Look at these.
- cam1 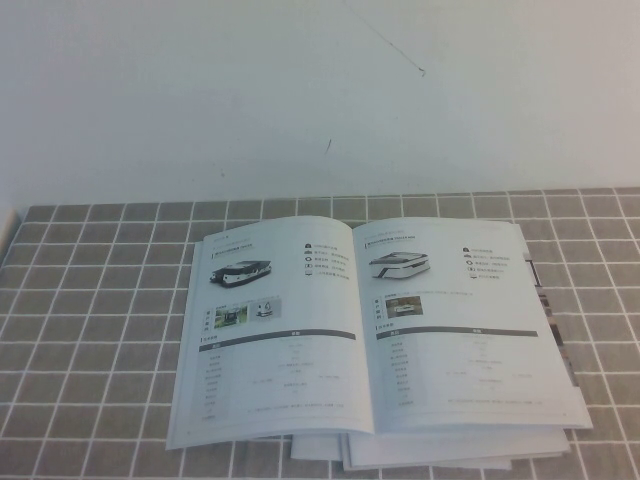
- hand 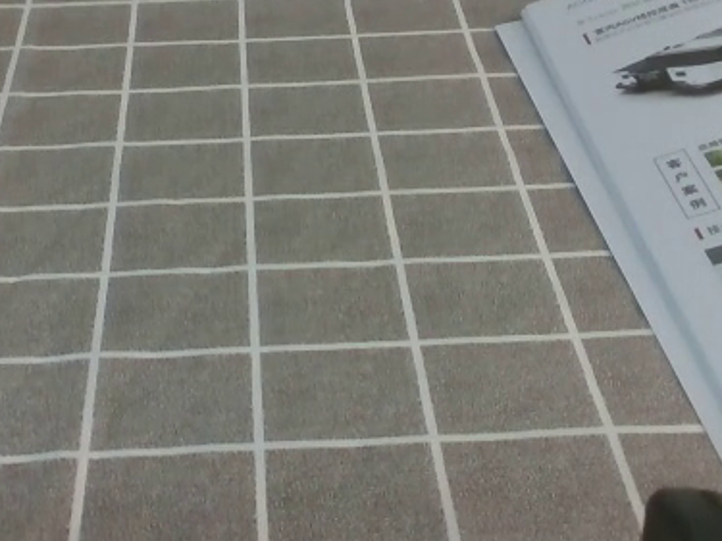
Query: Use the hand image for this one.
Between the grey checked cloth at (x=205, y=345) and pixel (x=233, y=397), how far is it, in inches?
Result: approximately 1.0 inches
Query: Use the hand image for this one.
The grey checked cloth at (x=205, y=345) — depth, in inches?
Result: approximately 14.7 inches
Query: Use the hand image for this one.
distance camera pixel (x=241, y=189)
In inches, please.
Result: approximately 17.4 inches
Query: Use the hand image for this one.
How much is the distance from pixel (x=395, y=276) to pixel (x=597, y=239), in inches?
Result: approximately 3.0 inches
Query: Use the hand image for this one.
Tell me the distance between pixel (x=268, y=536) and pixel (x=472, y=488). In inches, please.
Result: approximately 2.3 inches
